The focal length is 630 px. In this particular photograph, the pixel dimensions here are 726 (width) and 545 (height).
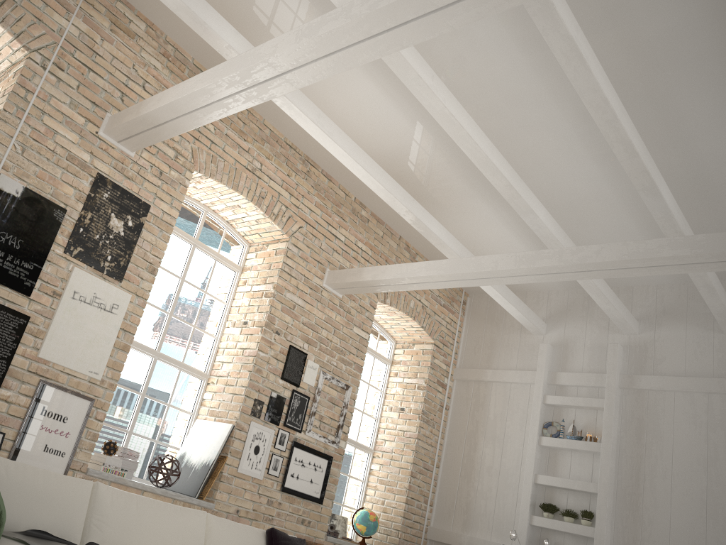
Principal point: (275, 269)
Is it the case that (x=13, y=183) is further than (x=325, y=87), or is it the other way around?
(x=325, y=87)

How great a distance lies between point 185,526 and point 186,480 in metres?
1.97

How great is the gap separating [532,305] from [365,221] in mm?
2913

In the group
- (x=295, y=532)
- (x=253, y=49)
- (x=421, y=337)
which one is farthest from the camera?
(x=421, y=337)

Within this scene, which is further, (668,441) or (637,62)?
(668,441)

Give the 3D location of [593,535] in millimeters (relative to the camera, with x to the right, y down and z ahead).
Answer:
(3585, 3005, 7144)

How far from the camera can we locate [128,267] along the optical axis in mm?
5585

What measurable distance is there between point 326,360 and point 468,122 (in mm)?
3286

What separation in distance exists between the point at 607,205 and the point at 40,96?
571 centimetres

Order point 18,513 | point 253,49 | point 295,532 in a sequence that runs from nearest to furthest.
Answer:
point 18,513
point 253,49
point 295,532

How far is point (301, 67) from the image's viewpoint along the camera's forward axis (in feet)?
13.2

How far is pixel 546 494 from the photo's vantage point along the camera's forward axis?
25.5ft

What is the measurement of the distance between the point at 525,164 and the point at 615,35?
1849 mm

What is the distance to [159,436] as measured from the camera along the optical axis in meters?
6.49

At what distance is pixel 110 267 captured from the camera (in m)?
5.45

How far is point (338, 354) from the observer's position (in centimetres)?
751

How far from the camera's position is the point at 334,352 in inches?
294

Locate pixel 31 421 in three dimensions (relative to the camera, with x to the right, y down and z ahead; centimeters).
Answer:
(-188, 117, 487)

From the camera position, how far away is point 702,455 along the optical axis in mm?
6893

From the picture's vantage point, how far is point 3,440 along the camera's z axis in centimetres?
472

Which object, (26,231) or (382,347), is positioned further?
(382,347)

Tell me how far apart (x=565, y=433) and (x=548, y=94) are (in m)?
4.54

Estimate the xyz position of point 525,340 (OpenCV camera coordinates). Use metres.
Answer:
(3.50, 1.00, 8.86)
